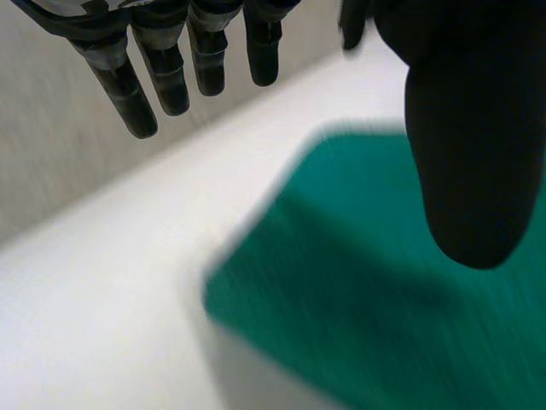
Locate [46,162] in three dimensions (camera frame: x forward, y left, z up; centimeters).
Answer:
(60.2, 41.2, 8.2)

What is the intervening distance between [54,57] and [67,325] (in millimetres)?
496

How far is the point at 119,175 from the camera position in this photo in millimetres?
561

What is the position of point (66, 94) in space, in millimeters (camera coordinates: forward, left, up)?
(583, 365, 199)

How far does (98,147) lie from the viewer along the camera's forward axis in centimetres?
63.3

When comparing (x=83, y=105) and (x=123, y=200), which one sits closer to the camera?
(x=123, y=200)

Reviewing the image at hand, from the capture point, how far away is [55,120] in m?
0.588

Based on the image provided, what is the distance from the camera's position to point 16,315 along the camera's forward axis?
1.017 ft

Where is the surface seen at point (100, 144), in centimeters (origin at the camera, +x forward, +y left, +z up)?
(63.3, 33.0, 12.0)

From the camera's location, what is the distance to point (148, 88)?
0.635 metres

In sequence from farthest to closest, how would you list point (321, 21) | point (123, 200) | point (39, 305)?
point (321, 21) > point (123, 200) > point (39, 305)

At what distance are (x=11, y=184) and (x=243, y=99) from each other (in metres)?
0.462

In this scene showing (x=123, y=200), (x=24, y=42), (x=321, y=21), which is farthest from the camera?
(x=321, y=21)

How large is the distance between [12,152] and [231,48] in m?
0.447

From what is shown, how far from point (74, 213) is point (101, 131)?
0.722 feet

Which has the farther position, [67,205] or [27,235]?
[67,205]

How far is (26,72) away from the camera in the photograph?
548mm

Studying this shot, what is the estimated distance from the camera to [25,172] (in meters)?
0.592

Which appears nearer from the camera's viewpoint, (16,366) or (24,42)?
(16,366)

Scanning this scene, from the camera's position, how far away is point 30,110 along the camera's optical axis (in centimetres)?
56.7

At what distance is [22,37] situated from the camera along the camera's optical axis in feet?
1.748

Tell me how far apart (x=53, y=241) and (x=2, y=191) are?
27.1 centimetres

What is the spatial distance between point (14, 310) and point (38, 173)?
372 millimetres
